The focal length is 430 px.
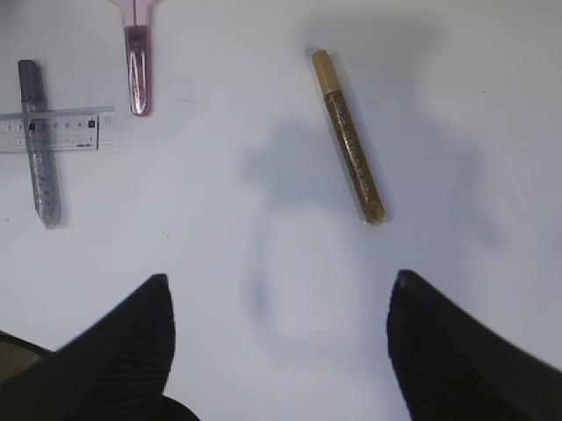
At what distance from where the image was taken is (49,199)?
1.053ft

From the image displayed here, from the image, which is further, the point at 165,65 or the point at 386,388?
the point at 165,65

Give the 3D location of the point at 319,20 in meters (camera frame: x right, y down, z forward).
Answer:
(0.027, -0.129, 0.322)

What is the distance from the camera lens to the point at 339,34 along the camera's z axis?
0.320 m

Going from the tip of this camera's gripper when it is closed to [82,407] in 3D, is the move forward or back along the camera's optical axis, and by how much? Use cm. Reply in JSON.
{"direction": "back", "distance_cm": 5.4}

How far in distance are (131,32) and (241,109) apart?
103mm

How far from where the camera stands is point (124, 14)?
335mm

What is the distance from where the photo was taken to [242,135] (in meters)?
0.321

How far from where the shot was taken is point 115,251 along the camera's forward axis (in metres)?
0.323

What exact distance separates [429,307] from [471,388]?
2.3cm

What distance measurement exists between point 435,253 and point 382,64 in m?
0.141

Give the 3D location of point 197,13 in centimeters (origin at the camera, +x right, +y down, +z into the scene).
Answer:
(-6.5, -13.8, 33.1)

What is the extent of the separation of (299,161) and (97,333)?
0.241m

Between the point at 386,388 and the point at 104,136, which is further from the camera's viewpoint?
the point at 104,136

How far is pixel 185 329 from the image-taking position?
0.313 m

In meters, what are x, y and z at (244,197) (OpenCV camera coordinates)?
(-0.028, 0.003, 0.317)

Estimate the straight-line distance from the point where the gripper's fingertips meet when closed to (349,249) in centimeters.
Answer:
19.3

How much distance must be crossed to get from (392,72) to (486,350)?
0.266 meters

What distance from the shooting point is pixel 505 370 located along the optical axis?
0.237 ft

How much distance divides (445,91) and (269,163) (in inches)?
5.37

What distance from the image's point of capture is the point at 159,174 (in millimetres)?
324

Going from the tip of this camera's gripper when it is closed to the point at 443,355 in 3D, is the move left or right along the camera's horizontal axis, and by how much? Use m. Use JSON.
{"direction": "right", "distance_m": 0.033}

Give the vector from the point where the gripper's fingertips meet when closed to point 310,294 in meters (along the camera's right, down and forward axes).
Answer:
(0.021, 0.046, 0.187)

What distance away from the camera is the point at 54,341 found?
1.055 ft
